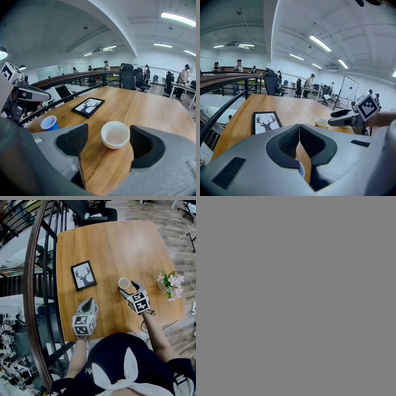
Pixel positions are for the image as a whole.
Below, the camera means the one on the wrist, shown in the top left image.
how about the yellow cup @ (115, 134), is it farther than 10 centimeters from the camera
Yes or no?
yes

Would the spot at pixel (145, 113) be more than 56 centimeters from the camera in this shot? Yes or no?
no

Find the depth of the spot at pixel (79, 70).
598.7 centimeters

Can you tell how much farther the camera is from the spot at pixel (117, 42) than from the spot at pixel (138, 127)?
310.7 centimeters

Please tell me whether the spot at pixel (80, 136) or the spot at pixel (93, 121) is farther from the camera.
the spot at pixel (93, 121)

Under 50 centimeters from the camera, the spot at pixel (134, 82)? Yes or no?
no

